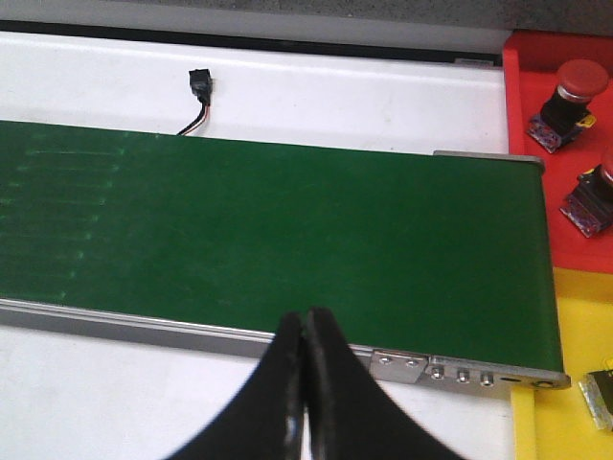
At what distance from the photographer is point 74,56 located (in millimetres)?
530

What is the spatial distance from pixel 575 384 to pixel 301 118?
31.7cm

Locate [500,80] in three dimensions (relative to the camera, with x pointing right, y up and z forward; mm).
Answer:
(197, 139, 475)

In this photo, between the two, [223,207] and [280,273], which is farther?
[223,207]

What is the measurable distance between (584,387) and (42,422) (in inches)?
14.96

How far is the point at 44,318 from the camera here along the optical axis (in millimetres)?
328

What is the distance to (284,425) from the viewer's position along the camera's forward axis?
6.9 cm

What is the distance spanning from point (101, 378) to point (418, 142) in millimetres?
332

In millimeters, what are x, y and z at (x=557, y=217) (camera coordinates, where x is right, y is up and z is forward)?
(209, 2, 392)

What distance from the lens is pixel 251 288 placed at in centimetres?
30.8

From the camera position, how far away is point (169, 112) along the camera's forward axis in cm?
48.0

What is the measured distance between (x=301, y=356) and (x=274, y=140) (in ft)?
1.244

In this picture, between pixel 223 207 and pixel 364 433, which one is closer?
pixel 364 433

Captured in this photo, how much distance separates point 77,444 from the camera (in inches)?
13.06

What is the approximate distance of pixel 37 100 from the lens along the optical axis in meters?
0.499

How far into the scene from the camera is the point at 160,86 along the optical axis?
49.9 cm
